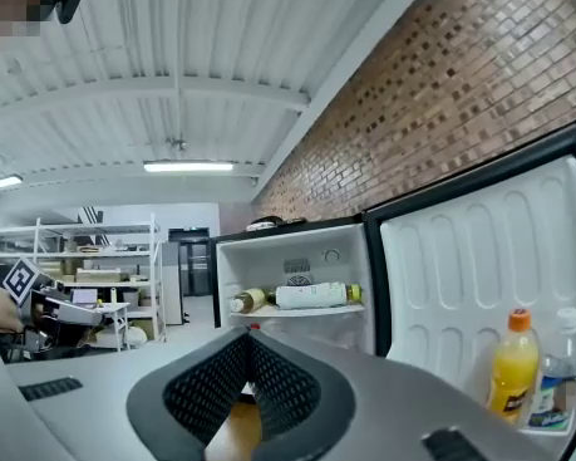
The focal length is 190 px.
(1) Distance of the spot at 353,234 from the lens? Answer in a sentence.
Solution: The range from the camera to the spot at 353,234 is 48.0 cm.
(2) In terms of distance from the camera, by what margin does the spot at 368,329 exceed the spot at 390,313? Answer in a sentence.
Solution: The difference in camera distance, the spot at 368,329 minus the spot at 390,313, is 8.0 cm.
(3) Is distance camera to the spot at 368,289 smaller than 100 cm? (yes/no)
Solution: yes
(4) How far from the camera would you say the spot at 107,348 is? Answer in a sentence.
Solution: From the look of it, the spot at 107,348 is 164.8 cm from the camera.
(5) is the spot at 275,65 further away than 110 cm from cam
(yes/no)
Solution: yes
(6) Could you work out the distance between the spot at 251,113 and the spot at 390,313? Answer in a sentence.
Solution: As the crow flies, the spot at 251,113 to the spot at 390,313 is 239.4 cm.
